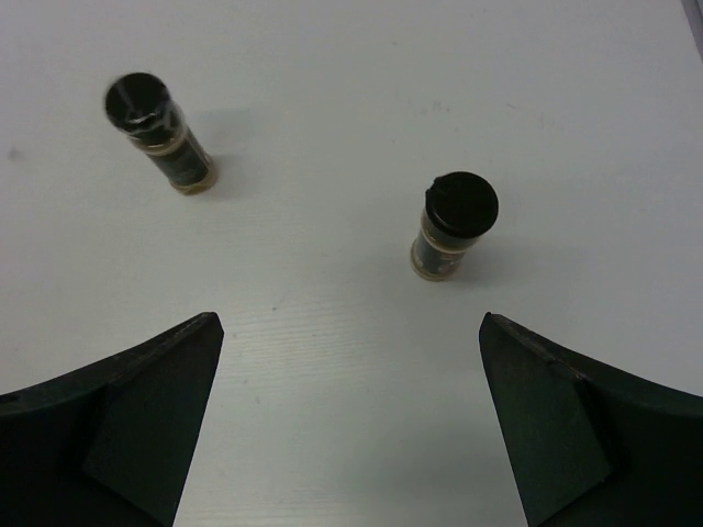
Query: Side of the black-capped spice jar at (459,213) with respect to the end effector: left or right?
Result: Confirmed: right.
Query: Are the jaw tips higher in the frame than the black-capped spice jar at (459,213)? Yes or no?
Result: No.
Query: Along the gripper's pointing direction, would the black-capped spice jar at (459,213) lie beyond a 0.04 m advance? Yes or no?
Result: Yes
